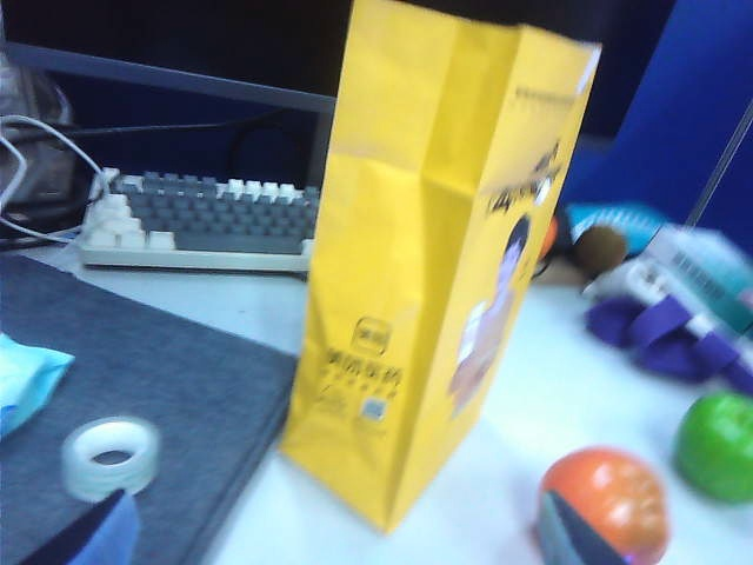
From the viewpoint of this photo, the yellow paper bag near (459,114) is 23.5cm away.
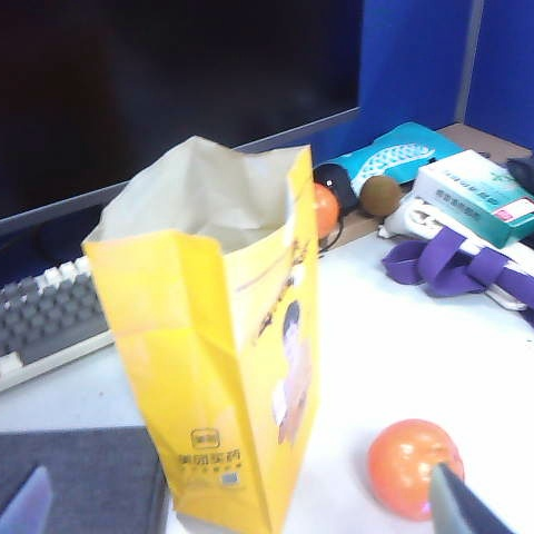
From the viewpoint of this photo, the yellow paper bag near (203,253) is 26.4cm away.
